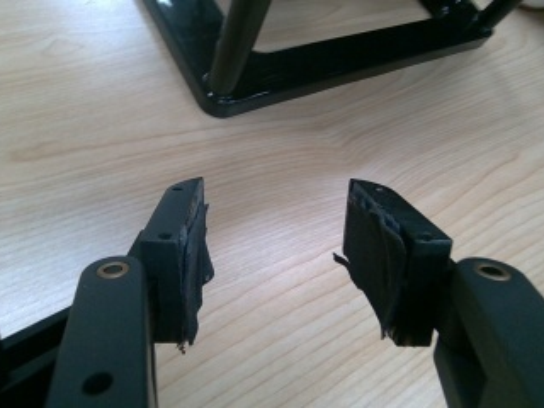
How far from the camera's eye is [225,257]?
17.2cm

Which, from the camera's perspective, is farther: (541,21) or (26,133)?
(541,21)

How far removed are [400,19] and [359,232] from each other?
26.5cm

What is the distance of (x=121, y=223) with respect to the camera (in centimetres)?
16.1

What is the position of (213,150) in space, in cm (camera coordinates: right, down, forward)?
(-3.1, -2.8, 19.3)

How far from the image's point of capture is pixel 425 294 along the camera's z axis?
8.0cm

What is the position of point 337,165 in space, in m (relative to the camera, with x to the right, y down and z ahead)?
(0.037, -0.022, 0.218)

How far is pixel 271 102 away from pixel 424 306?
162mm

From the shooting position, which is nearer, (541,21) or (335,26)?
(335,26)

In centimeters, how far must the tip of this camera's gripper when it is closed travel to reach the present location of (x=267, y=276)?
7.2

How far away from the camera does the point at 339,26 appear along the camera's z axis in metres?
0.27

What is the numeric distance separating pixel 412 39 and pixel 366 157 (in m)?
0.11

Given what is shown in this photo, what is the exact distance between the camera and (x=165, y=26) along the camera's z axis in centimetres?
20.4

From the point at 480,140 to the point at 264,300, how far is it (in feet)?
0.67

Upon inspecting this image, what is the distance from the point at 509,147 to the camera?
0.28 meters

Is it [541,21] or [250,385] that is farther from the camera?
[541,21]

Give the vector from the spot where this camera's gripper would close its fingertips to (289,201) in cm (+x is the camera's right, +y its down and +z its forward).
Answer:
(0.9, -0.3, 8.5)

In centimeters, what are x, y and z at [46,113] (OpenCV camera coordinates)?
(-10.9, -4.4, 16.9)

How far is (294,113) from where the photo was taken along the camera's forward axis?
0.734 ft

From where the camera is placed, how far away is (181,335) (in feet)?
0.26

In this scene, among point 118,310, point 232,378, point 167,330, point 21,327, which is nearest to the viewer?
point 118,310

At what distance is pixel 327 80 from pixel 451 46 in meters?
0.12

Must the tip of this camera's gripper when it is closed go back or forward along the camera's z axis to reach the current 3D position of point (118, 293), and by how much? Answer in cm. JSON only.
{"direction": "back", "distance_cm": 4.9}

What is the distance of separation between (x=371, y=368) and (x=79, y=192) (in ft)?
0.52

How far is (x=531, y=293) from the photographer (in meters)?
0.07

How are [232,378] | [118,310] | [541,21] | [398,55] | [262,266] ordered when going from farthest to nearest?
[541,21] > [398,55] > [262,266] > [232,378] > [118,310]

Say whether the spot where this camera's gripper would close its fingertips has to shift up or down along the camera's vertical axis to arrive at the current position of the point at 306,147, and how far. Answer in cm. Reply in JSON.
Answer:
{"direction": "up", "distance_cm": 3.5}
